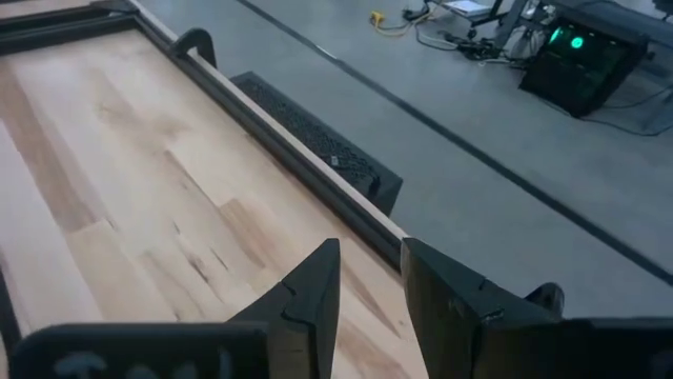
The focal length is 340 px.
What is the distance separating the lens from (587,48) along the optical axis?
201.0 cm

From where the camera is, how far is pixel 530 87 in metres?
2.29

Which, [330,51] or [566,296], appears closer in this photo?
[566,296]

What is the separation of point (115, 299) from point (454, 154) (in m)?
1.71

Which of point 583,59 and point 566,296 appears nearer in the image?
point 566,296

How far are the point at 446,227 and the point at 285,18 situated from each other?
208.4cm

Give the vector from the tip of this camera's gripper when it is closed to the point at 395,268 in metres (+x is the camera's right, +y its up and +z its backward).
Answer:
(0.048, -0.060, -0.235)

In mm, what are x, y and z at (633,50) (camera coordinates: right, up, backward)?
(1647, 785, -1879)

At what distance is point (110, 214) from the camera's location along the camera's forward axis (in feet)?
1.13

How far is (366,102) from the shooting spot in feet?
6.54

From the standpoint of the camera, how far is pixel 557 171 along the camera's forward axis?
1.78 meters

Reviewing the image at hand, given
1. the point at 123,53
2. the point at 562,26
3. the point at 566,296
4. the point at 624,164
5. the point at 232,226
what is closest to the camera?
the point at 232,226

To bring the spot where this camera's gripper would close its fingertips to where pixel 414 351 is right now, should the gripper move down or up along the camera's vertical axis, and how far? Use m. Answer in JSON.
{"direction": "down", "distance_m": 0.119}

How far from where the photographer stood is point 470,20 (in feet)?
8.89

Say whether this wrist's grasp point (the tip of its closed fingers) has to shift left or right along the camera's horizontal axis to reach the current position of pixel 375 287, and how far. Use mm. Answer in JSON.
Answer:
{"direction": "right", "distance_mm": 26}

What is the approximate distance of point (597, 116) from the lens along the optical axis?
218.7cm

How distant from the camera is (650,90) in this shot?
7.539ft

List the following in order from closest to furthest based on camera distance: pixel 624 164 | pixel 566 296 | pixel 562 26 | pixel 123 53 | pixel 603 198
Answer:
pixel 123 53 → pixel 566 296 → pixel 603 198 → pixel 624 164 → pixel 562 26

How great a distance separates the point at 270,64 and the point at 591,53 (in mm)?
1941

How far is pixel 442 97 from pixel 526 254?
1120 millimetres

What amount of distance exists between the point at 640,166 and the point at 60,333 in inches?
99.63

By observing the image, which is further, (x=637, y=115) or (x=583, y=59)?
(x=637, y=115)

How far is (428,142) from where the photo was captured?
1816mm

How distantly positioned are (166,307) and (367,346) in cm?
17.6

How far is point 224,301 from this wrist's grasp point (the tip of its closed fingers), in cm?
23.6

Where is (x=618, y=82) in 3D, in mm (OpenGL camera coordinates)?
(1730, 668, -2075)

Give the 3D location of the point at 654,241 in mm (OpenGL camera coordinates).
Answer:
(1432, -227, -1525)
